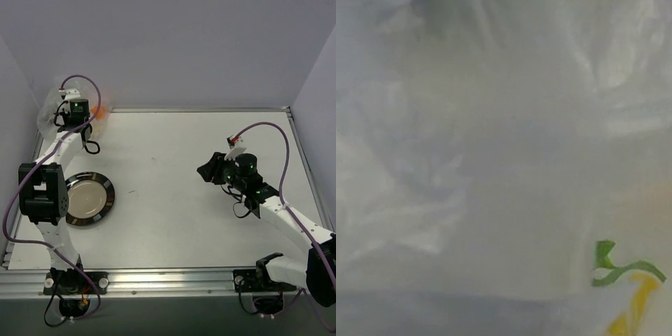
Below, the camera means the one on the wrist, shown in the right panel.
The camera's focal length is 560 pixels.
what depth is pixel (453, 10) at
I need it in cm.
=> 31.7
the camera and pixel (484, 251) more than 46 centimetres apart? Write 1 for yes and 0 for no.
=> 0
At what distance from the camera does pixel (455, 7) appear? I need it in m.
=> 0.317
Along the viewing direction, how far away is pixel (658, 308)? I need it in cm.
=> 27.6
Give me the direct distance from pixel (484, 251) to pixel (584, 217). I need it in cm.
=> 5.6
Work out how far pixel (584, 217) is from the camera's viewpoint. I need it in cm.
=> 28.4
